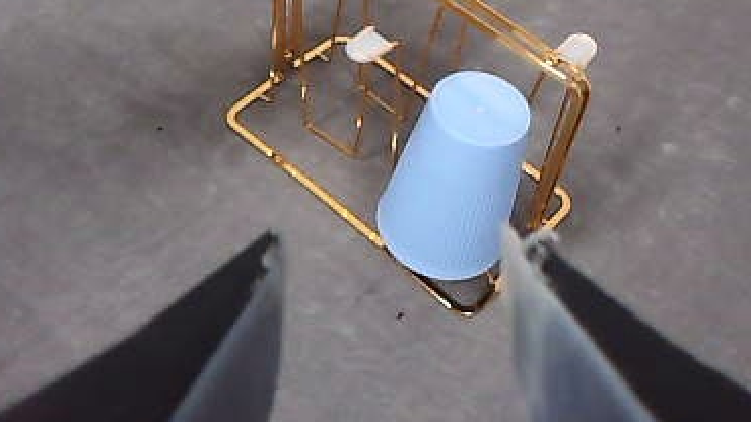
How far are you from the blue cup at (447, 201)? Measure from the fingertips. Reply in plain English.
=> Estimated at 368mm.
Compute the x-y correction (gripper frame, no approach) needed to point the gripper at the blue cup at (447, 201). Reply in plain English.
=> The gripper should go 20mm to the right and 171mm down.
